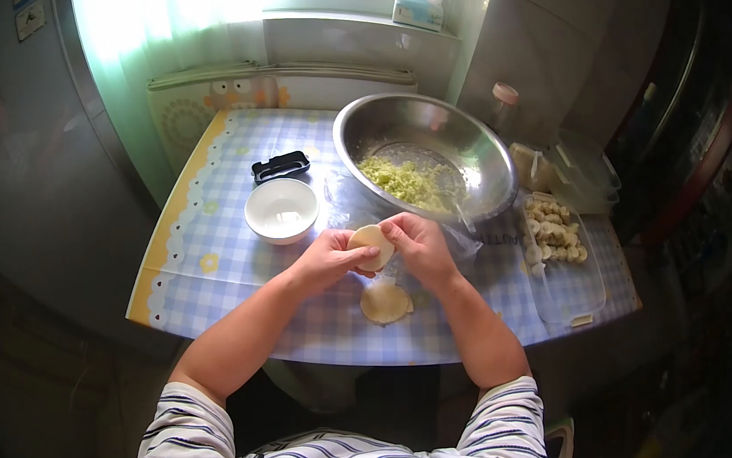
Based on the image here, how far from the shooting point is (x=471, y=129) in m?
0.52

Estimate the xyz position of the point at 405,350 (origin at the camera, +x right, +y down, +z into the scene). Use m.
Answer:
(0.058, 0.172, 0.356)

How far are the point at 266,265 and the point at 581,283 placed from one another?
0.64m

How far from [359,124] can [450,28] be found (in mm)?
455

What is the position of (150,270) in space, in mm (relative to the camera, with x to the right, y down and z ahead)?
(-358, 76, 346)

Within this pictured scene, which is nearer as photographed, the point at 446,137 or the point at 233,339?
the point at 233,339

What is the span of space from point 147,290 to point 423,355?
44.0cm

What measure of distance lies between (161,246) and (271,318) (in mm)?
264

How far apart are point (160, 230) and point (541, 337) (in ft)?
2.35

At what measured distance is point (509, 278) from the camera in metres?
0.45

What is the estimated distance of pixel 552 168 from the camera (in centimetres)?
54.5

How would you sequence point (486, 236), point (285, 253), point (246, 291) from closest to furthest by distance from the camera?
point (246, 291) → point (285, 253) → point (486, 236)

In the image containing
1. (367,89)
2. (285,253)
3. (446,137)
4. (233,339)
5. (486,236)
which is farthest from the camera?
(367,89)

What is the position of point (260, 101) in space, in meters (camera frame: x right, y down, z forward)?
(-0.277, -0.338, 0.627)

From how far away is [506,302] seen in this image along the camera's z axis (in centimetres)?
41.8

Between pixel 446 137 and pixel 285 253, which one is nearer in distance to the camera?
pixel 285 253

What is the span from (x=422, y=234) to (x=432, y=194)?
0.17m

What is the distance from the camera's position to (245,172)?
49.2 cm

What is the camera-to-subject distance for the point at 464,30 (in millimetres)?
533

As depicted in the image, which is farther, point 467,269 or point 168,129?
point 168,129

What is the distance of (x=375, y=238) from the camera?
35.8 centimetres

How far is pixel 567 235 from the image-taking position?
0.49 metres

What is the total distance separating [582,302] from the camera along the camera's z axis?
1.413ft
